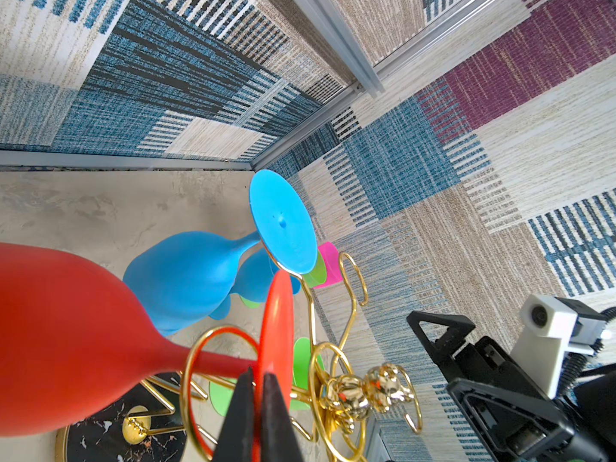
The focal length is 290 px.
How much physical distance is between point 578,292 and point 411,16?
0.599 meters

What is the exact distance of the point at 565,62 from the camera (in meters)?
0.622

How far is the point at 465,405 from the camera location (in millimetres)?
295

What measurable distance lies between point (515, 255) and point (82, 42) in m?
0.831

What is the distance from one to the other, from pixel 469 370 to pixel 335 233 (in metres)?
0.501

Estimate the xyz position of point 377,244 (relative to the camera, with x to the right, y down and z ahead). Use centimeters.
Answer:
(17.2, 3.1, 80.5)

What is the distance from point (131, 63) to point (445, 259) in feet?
2.392

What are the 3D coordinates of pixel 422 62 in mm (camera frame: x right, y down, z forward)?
(250, -359, 704)

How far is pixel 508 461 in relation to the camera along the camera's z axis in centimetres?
29.2

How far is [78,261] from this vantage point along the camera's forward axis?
0.399 ft

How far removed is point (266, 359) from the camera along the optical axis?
87mm

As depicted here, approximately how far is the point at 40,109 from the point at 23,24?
0.377ft

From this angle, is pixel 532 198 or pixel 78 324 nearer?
pixel 78 324

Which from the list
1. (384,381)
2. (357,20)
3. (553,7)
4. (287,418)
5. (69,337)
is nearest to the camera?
(287,418)

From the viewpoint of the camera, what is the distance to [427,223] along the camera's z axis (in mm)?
752

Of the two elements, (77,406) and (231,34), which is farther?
(231,34)

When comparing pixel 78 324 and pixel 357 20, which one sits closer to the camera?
pixel 78 324

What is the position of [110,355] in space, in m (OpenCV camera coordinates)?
(-0.079, 0.047, 0.105)

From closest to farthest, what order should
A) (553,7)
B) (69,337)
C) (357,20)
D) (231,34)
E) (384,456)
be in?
1. (69,337)
2. (231,34)
3. (357,20)
4. (553,7)
5. (384,456)

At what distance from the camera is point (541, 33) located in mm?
627

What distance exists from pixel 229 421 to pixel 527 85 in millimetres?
789

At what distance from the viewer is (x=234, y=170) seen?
0.772 m

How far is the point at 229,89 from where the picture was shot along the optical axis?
497 mm
